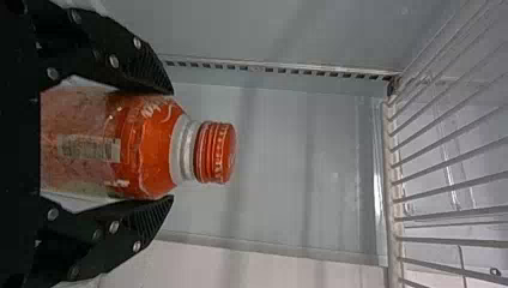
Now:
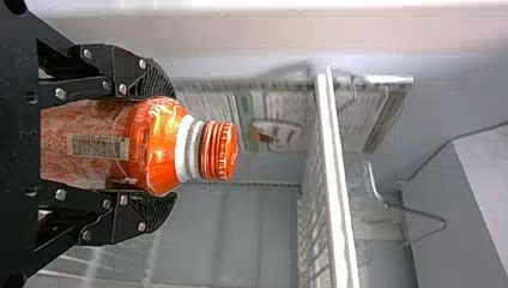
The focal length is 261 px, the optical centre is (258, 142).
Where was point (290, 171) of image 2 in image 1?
[396, 37]
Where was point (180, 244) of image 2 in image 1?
hidden
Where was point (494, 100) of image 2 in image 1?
out of view
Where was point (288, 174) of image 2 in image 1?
[384, 48]
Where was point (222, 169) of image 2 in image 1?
moved
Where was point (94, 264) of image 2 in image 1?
out of view
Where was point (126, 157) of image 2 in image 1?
moved
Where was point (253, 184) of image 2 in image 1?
[303, 72]
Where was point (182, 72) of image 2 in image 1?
out of view
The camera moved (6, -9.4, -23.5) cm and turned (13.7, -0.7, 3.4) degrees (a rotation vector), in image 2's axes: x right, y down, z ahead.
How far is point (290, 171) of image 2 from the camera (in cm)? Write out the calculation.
Same point in image 1: (396, 37)
Lens distortion: small
Without the rotation = (396, 37) rotated by (-13.7, 0.7, -3.4) degrees = (386, 96)
Parallax in x = 386 - 290 = 96 px
Pixels from centre = 386 - 258 = 128 px
Depth = (focal length × move right - pixels from centre × move ahead) / parallax = (261 × 6 - 128 × (-23.5)) / 96 = (1566 - (-3008)) / 96 = 4574 / 96 = 47.6 cm
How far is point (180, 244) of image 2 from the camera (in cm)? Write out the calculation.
Same point in image 1: hidden, so can't triangulate
Depth ≈ 51.1 cm
